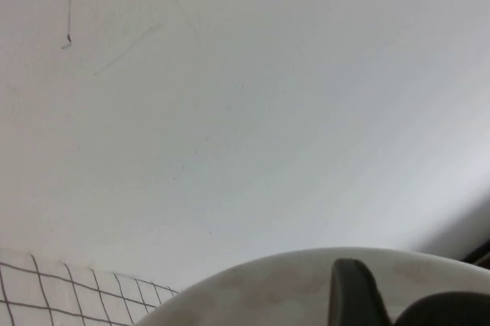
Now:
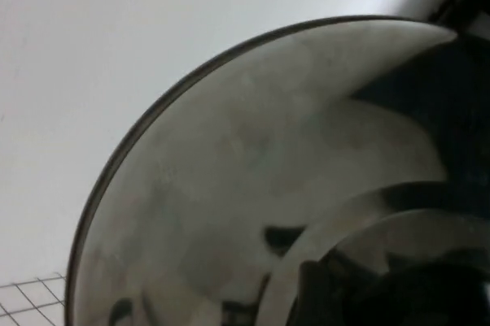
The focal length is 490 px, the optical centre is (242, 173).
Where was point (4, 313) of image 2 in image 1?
[119, 293]
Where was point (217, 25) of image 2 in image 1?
[362, 102]
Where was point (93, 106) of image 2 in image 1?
[247, 140]
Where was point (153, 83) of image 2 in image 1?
[296, 135]
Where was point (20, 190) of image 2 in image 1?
[174, 190]
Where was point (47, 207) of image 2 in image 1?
[185, 212]
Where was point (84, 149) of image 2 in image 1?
[228, 173]
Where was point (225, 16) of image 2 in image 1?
[371, 97]
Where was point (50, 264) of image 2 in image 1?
[167, 264]
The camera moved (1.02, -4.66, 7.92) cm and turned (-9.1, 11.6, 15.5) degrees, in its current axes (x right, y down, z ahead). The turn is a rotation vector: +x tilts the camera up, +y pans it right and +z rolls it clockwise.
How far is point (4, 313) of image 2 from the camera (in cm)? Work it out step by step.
Match in image 1: (119, 293)
Lens distortion: small
Without the rotation = (119, 293) rotated by (9.1, -11.6, -15.5) degrees = (42, 262)
Disparity in y = 262 - 313 = -51 px
Pixels from centre = 262 - 173 = 89 px
Depth = (focal length * move down - pixels from centre * move ahead) / disparity = (490 * (-4.66) - 89 * 7.92) / (-51) = (-2283.4 - 704.88) / (-51) = -2988.28 / (-51) = 58.6 cm
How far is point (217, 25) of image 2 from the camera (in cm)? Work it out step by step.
Match in image 1: (362, 102)
Lens distortion: small
Without the rotation = (362, 102) rotated by (9.1, -11.6, -15.5) degrees = (230, 6)
Disparity in y = 6 - 25 = -19 px
Pixels from centre = 6 - 173 = -167 px
Depth = (focal length * move down - pixels from centre * move ahead) / disparity = (490 * (-4.66) - (-167) * 7.92) / (-19) = (-2283.4 - (-1322.64)) / (-19) = -960.76 / (-19) = 50.6 cm
